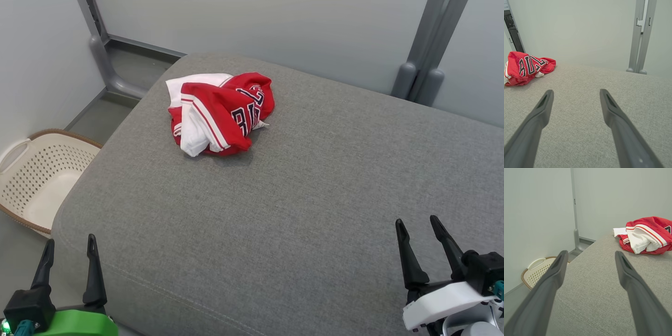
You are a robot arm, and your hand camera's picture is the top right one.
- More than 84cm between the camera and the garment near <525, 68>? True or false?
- False.
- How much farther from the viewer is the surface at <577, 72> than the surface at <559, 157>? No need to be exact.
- Roughly 24cm.
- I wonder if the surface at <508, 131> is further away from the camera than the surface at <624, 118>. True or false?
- True.
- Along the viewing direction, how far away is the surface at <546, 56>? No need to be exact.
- Somewhere near 97cm.
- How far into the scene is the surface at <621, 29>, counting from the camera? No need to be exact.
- Roughly 63cm from the viewpoint.
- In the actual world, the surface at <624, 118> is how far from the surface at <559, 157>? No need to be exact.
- That's roughly 15cm.
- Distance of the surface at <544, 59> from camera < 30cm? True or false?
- False.
